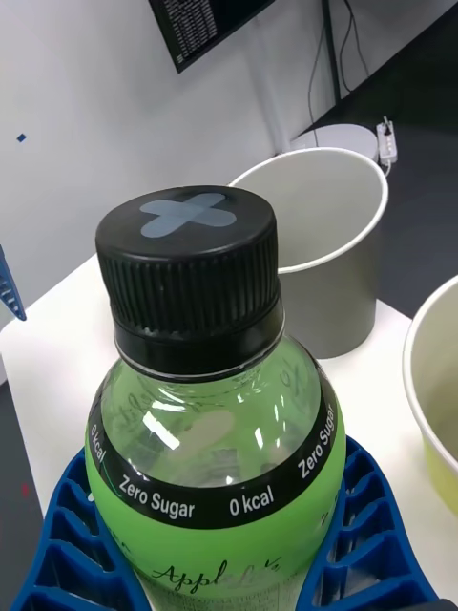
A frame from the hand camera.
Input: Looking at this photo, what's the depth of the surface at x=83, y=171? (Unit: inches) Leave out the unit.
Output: 64.1
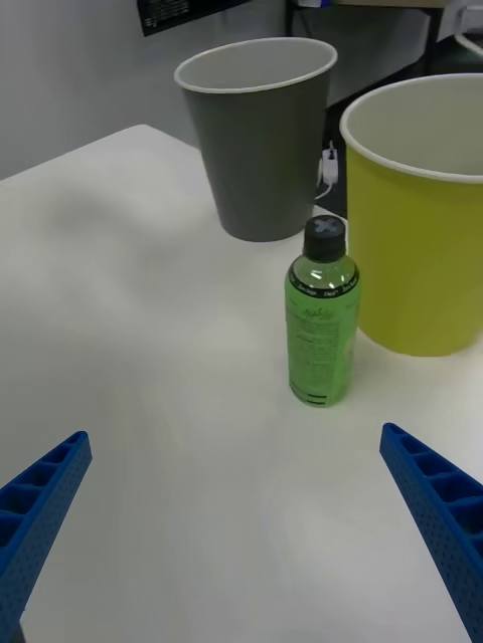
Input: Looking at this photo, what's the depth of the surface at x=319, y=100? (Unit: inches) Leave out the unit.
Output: 18.8
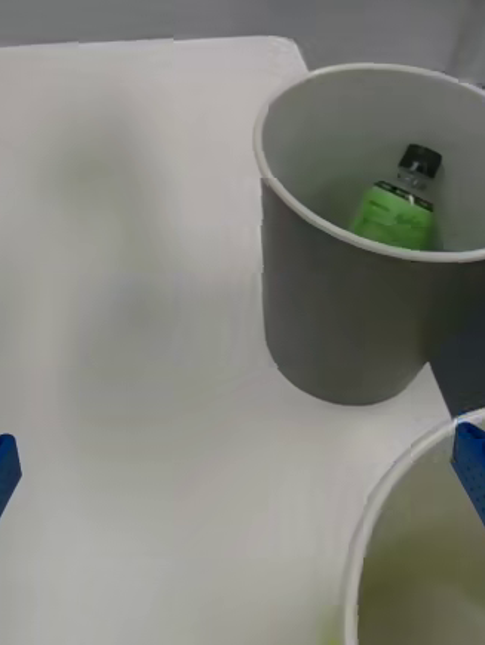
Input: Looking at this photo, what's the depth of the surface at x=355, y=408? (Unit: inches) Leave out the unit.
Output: 20.9
